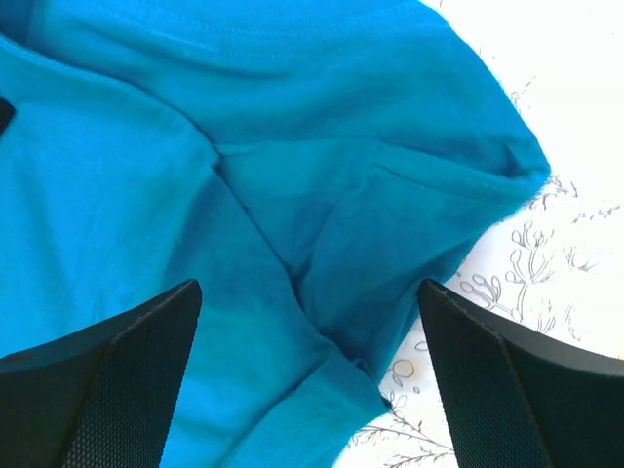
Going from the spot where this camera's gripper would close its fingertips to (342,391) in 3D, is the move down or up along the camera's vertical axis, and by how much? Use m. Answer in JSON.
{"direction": "down", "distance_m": 0.047}

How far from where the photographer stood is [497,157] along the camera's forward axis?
0.441 feet

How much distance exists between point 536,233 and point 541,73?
5.6 centimetres

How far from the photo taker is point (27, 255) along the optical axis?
0.591 ft

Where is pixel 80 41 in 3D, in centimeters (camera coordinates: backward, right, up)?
(-14.8, -9.1, 7.7)

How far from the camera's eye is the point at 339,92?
135 mm

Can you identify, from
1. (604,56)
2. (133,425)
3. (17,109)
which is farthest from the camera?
(17,109)

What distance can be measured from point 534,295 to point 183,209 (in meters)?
0.144

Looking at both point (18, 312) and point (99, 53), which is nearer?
point (99, 53)

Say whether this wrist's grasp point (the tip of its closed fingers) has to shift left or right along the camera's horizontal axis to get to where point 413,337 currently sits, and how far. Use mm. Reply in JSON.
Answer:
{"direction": "right", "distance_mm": 44}

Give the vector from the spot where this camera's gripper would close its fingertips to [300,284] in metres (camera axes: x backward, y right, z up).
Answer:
(-0.014, -0.004, 0.000)

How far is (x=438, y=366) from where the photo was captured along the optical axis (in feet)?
0.419

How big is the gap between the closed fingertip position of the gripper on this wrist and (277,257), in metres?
0.021

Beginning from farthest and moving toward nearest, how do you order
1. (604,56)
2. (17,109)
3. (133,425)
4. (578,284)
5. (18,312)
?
(18,312), (17,109), (578,284), (604,56), (133,425)

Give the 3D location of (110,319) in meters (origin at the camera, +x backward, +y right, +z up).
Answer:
(-0.103, -0.054, -0.022)

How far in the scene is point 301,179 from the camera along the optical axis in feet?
0.485

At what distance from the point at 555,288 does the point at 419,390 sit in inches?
2.75

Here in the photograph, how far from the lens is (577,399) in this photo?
60mm

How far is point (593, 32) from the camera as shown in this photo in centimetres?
12.1

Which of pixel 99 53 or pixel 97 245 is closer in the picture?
pixel 99 53

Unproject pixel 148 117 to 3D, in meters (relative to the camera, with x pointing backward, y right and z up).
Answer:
(-0.153, -0.066, 0.049)

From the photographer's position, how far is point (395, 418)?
17.3cm

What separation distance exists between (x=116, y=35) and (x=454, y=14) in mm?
123

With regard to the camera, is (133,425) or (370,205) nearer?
(133,425)

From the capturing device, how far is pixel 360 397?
0.540 feet

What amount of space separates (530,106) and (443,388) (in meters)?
0.100

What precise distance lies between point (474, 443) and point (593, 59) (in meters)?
0.124
